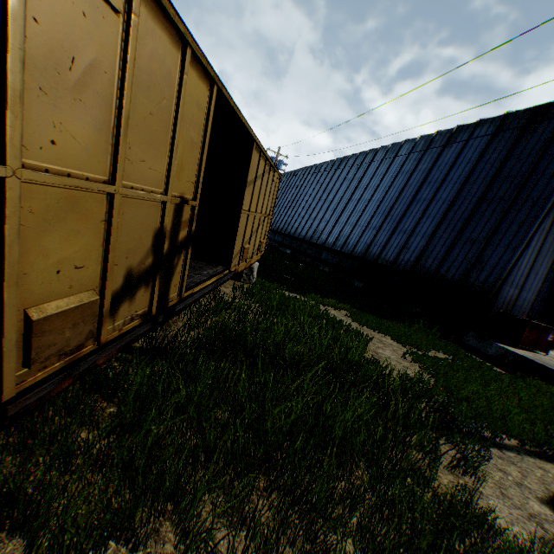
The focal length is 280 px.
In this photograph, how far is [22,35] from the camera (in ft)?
4.74

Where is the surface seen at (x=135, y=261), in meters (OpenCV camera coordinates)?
(-1.52, -0.16, 2.98)

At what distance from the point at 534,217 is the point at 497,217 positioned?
140 cm

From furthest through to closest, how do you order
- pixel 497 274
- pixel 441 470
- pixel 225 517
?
1. pixel 497 274
2. pixel 441 470
3. pixel 225 517

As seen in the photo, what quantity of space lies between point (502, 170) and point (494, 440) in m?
13.9

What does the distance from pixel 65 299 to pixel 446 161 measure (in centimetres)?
1996

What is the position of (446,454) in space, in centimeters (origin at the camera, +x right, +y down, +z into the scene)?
(233, 245, 382)

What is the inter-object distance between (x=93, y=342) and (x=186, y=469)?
1.44 metres

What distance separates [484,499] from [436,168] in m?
18.2

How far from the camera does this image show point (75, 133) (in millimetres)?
1928

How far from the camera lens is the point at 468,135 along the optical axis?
52.1ft

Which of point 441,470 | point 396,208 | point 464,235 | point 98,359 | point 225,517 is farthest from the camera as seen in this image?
point 396,208

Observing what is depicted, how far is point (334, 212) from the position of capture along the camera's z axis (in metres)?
25.4

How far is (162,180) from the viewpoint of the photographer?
3.10m

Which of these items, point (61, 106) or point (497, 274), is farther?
point (497, 274)

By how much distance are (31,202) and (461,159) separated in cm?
1939

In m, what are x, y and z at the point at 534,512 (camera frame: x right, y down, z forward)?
(3.02, 2.76, 3.25)

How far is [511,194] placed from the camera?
12422mm

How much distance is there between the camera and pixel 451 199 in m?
14.9

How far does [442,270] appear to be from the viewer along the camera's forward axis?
1359cm

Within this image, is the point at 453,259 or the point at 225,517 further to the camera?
the point at 453,259

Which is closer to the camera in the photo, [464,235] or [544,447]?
[544,447]

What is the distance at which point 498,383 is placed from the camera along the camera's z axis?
23.4 feet
